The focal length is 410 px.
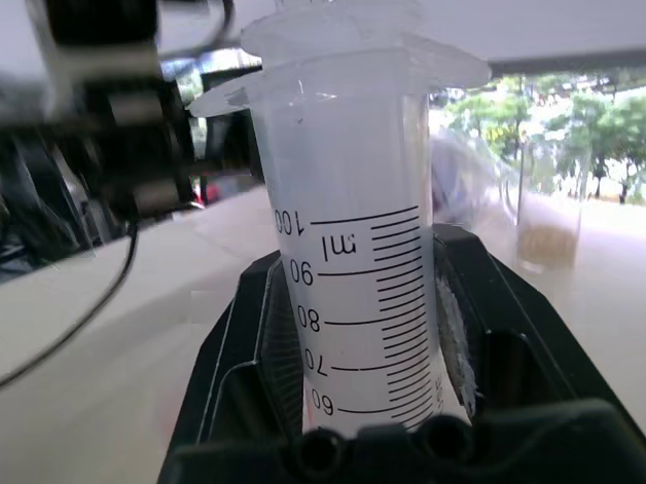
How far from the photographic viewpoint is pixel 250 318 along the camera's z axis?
0.238 feet

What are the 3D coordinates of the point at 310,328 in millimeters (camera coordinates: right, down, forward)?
(-3, 18, 87)

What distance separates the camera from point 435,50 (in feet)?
0.25

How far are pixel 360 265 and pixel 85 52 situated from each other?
0.14 m

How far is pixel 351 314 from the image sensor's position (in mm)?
82

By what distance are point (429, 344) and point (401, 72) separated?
2.20 inches

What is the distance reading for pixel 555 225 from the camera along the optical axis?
1.384ft

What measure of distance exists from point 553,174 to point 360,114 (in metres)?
0.41

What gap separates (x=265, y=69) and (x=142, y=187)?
11.0cm

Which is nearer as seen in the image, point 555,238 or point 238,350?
point 238,350

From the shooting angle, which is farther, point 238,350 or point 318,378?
point 318,378

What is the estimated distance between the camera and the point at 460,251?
3.12 inches

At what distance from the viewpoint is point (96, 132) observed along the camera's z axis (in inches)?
5.91

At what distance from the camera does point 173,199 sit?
0.18 meters

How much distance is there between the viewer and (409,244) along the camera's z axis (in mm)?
80

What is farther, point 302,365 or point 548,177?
point 548,177

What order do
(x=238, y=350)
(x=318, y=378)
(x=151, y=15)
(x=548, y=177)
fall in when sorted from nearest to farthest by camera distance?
(x=238, y=350) < (x=318, y=378) < (x=151, y=15) < (x=548, y=177)

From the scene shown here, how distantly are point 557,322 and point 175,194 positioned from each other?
6.13 inches

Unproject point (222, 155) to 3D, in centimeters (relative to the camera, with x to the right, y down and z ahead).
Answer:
(-4.5, -3.8, 18.0)

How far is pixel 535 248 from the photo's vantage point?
43.5 centimetres

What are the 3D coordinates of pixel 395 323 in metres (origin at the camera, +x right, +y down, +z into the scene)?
(0.015, 0.017, 0.083)

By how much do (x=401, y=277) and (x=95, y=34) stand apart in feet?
0.47

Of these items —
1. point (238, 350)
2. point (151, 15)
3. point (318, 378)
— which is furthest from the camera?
point (151, 15)
